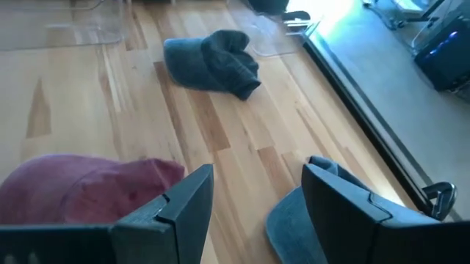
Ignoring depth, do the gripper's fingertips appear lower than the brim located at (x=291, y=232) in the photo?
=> no
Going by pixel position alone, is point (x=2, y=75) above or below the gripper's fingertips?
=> above
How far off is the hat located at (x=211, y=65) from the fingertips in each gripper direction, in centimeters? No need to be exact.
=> 7 cm left; 2 cm up; 39 cm forward
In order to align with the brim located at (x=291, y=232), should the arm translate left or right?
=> right
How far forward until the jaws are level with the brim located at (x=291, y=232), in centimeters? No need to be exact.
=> 18 cm
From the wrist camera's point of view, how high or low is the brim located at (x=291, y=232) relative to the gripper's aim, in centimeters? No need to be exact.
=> 20 cm down
